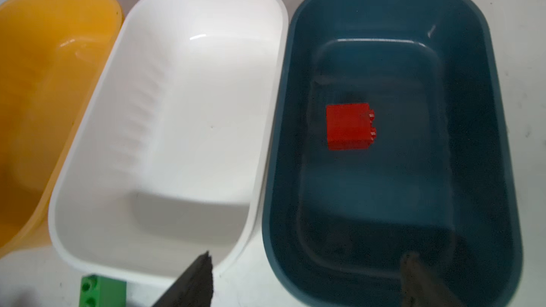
Should the end effector go left or right so it's aligned with the white container @ column 190, row 117?
Looks like left.

Compute the distance along the gripper's forward axis from the finger tips to the white container @ column 190, row 117. I need it in cm.
18.6cm or so.

Can you confirm the jaws are lined up with the red lego to within 3cm? Answer yes or no.
no

Quick one: fingertip distance to the dark teal container @ column 497, row 94? I need it in cm.
Around 18.0cm, I'd say.

